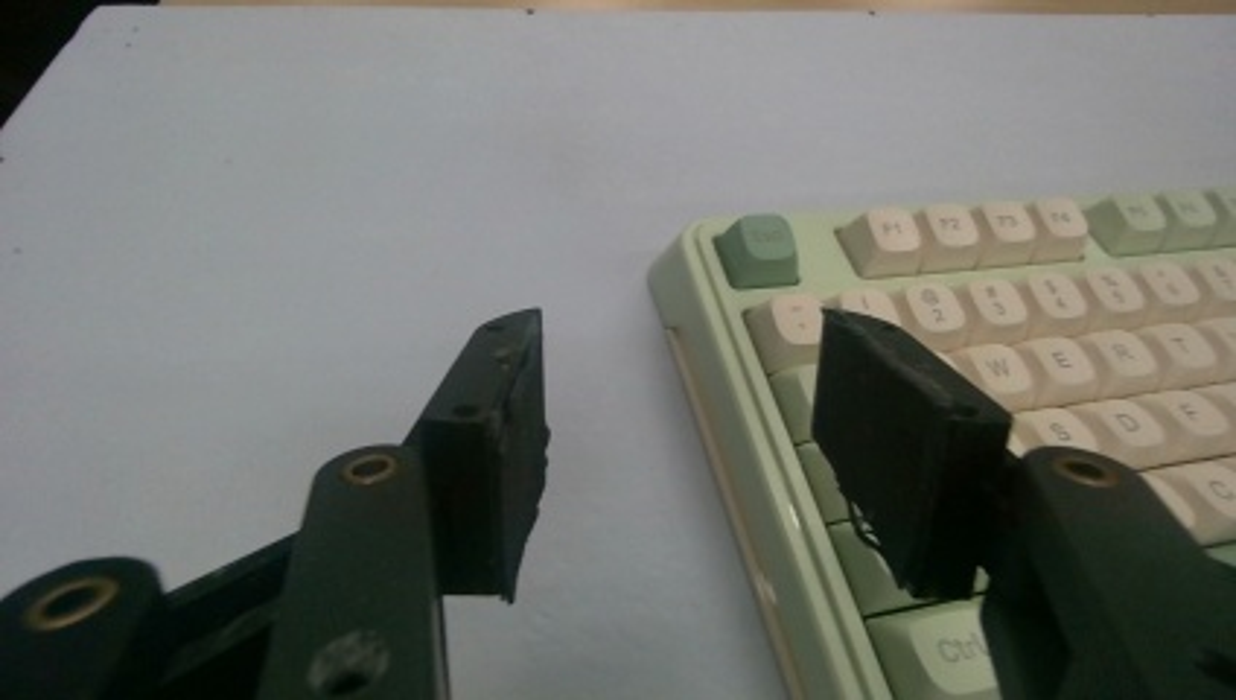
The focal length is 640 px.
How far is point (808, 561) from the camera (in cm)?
12.7
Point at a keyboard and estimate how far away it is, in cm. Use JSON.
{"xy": [1065, 293], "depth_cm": 16.9}
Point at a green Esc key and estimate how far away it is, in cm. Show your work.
Position in the image: (756, 252)
Endpoints: (720, 257), (795, 246)
Apparent span = √((795 - 720)² + (257 - 246)²) = 76 px
True span ≈ 2.0 cm
Depth = focal length × true span / apparent span = 640 × 2.0 / 76 = 16.8 cm
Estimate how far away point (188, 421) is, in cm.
16.1
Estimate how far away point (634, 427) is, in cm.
17.2
